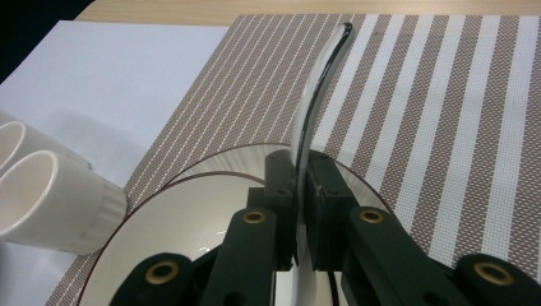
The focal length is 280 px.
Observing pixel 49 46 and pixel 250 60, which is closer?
pixel 250 60

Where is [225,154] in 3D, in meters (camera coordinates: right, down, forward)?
(-0.031, 0.001, 0.193)

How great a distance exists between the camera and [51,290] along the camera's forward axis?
223 mm

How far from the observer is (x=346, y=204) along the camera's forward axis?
0.078m

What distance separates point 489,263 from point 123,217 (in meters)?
0.239

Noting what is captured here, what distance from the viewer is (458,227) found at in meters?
0.155

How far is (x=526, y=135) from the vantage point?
6.57 inches

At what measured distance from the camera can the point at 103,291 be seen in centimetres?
13.0

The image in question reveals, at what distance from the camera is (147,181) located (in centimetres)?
24.7

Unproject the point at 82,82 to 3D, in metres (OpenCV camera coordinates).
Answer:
(-0.256, -0.097, 0.375)

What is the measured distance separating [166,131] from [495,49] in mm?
281

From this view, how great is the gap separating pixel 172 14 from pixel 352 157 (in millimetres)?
385

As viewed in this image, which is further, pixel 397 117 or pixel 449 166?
pixel 397 117

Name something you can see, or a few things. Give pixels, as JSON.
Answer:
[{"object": "white spoon", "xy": [317, 89]}]

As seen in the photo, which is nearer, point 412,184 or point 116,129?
point 412,184

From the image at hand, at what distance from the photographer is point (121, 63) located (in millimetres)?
366

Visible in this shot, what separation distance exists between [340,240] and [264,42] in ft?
0.835

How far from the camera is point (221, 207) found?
136mm
